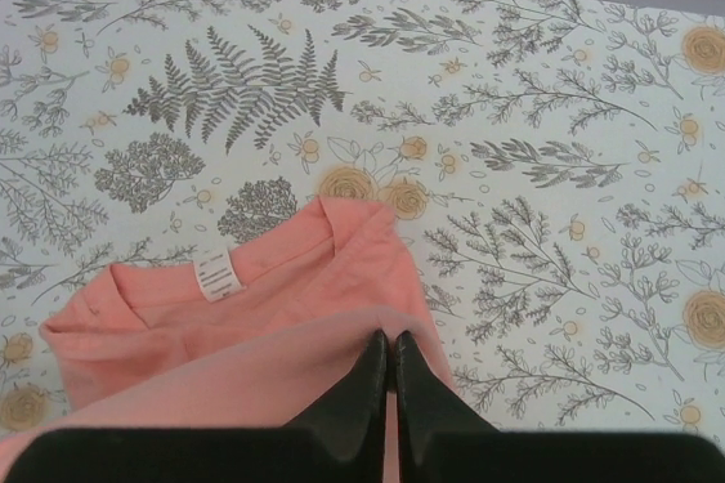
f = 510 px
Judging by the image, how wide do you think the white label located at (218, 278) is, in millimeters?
Somewhere near 25 millimeters.

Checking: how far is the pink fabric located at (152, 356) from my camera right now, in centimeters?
It's about 31.1 centimeters away.

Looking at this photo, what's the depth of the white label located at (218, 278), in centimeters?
33.3 centimeters from the camera.

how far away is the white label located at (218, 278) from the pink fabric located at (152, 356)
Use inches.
Around 2.4 inches.

